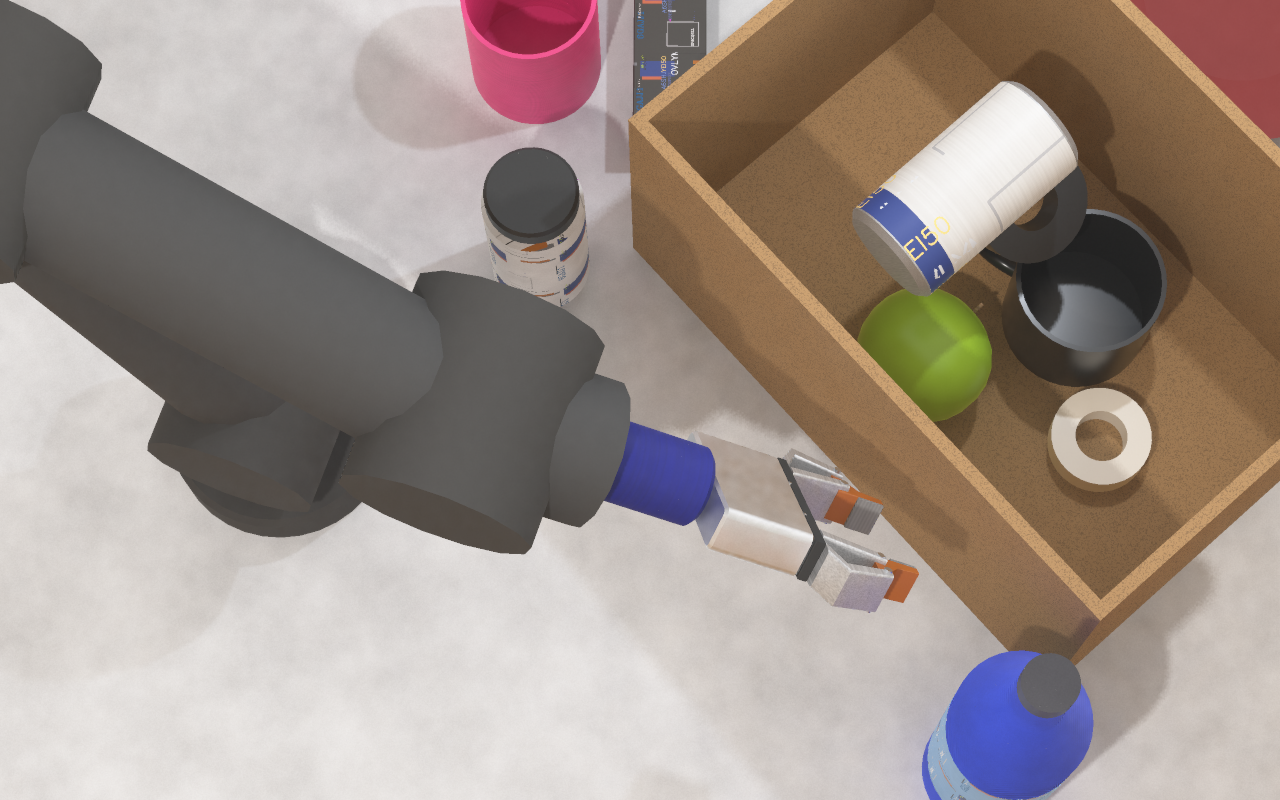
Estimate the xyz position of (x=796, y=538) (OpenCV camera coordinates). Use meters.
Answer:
(0.080, 0.071, 1.419)

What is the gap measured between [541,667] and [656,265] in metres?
0.263

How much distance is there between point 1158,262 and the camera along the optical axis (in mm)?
1674

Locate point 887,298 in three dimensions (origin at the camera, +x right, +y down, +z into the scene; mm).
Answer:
(151, -62, 1688)

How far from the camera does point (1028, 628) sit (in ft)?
5.278

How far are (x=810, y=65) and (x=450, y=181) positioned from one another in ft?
0.814

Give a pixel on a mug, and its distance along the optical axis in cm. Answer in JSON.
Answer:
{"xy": [1084, 302], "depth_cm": 174.2}

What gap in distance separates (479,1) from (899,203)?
339mm

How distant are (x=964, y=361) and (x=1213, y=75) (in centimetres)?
28.6

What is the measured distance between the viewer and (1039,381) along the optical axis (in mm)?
1732

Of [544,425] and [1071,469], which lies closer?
[544,425]

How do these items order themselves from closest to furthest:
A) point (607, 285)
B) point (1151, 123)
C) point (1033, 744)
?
point (1033, 744)
point (1151, 123)
point (607, 285)

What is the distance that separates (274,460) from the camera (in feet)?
5.202

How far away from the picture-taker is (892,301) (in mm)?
1678

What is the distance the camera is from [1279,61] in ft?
5.866

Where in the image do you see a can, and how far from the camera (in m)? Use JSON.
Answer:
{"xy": [965, 188], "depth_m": 1.563}

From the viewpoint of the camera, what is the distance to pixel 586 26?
1.688m

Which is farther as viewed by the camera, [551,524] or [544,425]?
[551,524]

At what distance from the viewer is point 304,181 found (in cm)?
177.7
